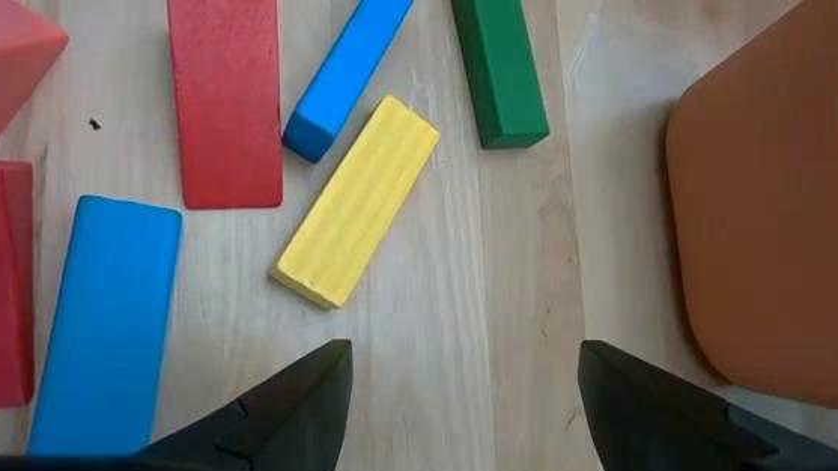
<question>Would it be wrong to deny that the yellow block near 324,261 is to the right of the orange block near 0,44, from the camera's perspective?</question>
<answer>yes</answer>
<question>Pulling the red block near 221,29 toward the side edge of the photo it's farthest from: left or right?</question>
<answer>right</answer>
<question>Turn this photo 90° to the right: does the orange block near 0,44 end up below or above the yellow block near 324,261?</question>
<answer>above</answer>
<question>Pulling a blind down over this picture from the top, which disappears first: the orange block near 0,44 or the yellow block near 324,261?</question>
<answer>the orange block</answer>
